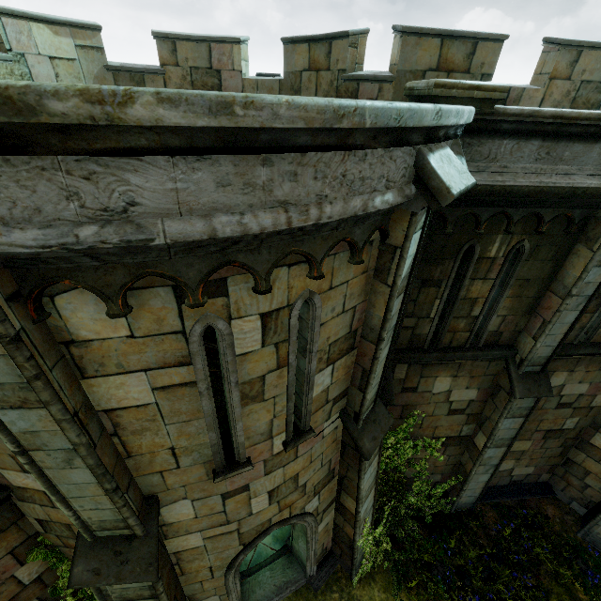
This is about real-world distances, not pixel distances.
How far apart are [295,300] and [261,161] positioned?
1445 millimetres

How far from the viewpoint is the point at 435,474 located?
9062 mm

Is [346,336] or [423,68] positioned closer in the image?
[346,336]

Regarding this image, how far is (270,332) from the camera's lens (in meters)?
3.11

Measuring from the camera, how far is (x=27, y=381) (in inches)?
87.1

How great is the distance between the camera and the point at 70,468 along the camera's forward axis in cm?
292

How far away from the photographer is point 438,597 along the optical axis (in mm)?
7613

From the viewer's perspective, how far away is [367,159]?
94.5 inches

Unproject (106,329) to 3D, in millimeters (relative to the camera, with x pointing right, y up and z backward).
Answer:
(-1601, -236, -2480)

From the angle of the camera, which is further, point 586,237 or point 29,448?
point 586,237

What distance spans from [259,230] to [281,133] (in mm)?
628

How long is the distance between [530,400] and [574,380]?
1.79 meters

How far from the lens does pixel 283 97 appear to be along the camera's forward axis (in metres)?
1.69

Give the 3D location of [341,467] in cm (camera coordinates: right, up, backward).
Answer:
(84, -341, -616)

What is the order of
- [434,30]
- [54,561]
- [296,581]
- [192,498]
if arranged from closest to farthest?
[192,498] < [54,561] < [434,30] < [296,581]

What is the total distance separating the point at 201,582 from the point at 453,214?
790 cm

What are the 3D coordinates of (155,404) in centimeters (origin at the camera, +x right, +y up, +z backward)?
(-149, -106, -308)

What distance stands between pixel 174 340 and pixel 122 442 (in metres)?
1.56

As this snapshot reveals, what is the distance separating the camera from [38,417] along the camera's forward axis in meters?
2.48

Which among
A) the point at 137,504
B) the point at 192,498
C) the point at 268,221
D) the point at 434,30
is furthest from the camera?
the point at 434,30

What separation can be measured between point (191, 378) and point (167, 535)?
10.8 ft

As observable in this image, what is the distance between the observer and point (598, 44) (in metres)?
6.72
